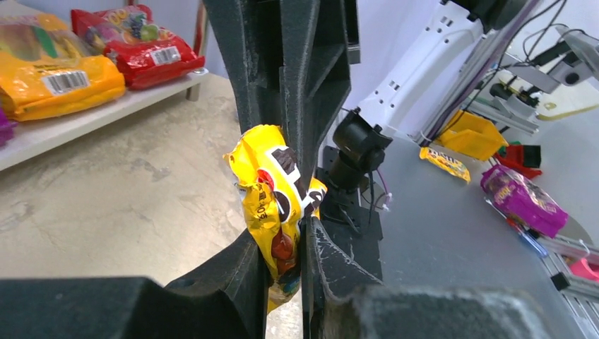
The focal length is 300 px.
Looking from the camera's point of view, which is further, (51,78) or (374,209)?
(374,209)

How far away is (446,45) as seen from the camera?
0.41 m

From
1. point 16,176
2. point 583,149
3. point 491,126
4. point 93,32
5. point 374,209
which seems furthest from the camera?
point 583,149

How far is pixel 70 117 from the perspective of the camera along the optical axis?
385 millimetres

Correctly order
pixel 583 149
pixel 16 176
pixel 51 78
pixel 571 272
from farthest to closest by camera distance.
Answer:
1. pixel 583 149
2. pixel 571 272
3. pixel 16 176
4. pixel 51 78

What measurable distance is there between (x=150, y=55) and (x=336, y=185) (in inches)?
14.30

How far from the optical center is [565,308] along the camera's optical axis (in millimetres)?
560

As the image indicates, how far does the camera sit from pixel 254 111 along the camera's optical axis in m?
0.12

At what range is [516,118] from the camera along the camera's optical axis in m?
1.23

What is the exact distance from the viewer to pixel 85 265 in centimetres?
33.3

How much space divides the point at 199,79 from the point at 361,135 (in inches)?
12.92

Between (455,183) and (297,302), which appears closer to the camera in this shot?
(297,302)

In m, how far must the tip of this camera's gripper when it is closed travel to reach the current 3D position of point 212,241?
0.29

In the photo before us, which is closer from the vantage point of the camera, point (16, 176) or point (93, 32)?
point (16, 176)

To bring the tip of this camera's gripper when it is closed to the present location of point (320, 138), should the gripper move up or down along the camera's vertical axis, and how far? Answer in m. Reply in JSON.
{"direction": "up", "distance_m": 0.041}

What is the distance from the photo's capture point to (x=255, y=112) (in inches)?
4.81

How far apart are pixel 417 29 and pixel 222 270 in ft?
2.39

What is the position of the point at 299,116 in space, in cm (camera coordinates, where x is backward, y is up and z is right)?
(-11.8, 2.2, -0.2)

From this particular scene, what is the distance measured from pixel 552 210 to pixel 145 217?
0.78m

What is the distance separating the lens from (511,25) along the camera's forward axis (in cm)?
58.2

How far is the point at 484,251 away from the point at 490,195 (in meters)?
0.18

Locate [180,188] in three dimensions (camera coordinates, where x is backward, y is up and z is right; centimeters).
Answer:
(-45.1, -2.5, -18.4)

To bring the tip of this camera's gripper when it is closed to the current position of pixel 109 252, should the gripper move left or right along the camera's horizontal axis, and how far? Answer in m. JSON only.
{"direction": "left", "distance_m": 0.220}

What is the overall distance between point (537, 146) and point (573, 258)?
2420mm

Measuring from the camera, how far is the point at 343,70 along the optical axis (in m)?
0.16

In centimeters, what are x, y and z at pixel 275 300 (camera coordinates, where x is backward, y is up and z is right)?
(-12.1, -5.1, -1.2)

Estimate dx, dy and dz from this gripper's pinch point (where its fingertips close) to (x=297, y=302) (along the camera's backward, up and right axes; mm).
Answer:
(-243, -143, -1)
